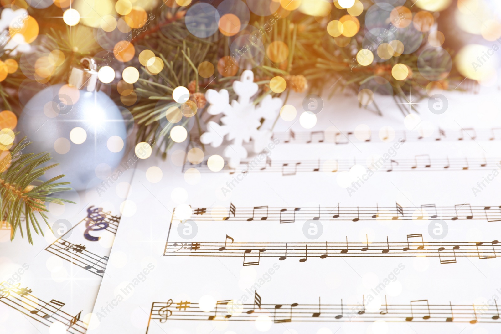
How wide should I open the fingers to get around the light blue christmas ball? (Unit: centimeters)

5.7 centimetres

Work out how far the light blue christmas ball at (75, 132) is from the ornament hanging loop at (85, 76). (Unit: centimeters)

3.0 centimetres

From this vantage point, how far off is the light blue christmas ball? (Unit: centimeters)

25.5 centimetres

How far away does the ornament hanging loop sit from the point where this was shot? (Unit: centimeters)

25.9 centimetres

Actual length of the white snowflake ornament at (240, 119), please. (Unit: centimeters)

5.6 centimetres

